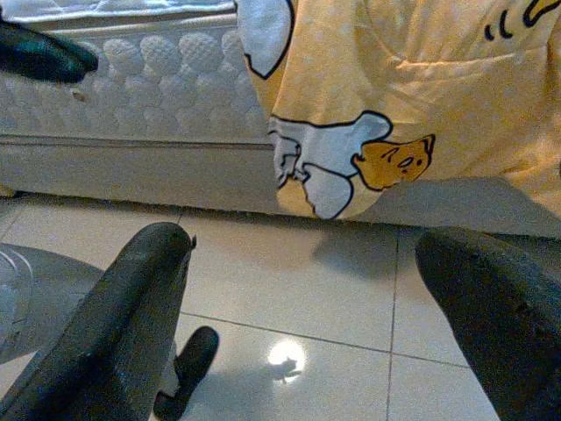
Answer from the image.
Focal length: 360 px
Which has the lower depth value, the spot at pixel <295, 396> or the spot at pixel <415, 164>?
the spot at pixel <415, 164>

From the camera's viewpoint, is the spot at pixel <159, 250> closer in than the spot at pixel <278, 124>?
yes

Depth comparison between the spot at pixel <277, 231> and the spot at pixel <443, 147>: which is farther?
the spot at pixel <277, 231>

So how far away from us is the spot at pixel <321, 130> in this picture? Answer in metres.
0.508 m

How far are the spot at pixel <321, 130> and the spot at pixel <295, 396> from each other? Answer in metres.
0.496 m

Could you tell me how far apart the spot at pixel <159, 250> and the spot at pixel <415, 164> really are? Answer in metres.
0.523 m

